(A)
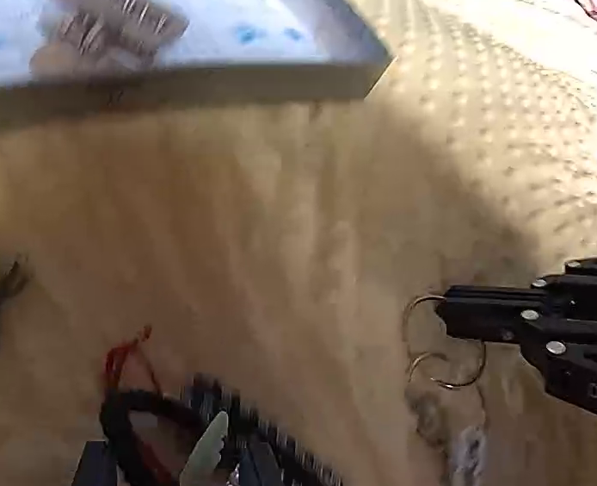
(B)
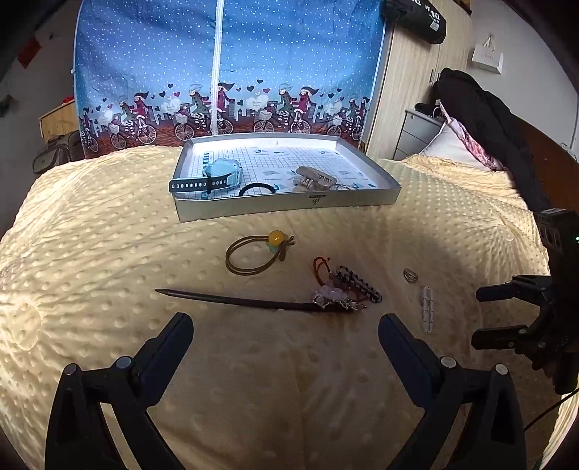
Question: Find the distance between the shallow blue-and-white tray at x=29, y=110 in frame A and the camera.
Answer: About 0.169 m

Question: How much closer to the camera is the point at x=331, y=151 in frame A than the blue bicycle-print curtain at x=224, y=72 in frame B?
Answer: 0.405 m

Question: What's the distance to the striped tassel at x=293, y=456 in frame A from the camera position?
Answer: About 0.154 m

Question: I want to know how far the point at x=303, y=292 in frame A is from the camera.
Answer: About 0.203 m

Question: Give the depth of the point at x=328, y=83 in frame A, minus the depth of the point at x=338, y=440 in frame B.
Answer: 0.172 m

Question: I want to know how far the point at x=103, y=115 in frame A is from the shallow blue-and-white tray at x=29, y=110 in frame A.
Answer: About 0.033 m

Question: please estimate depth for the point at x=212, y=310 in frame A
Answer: About 0.177 m

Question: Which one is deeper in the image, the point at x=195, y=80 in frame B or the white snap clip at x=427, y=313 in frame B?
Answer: The point at x=195, y=80 in frame B

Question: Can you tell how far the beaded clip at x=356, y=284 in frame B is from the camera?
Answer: About 0.217 m

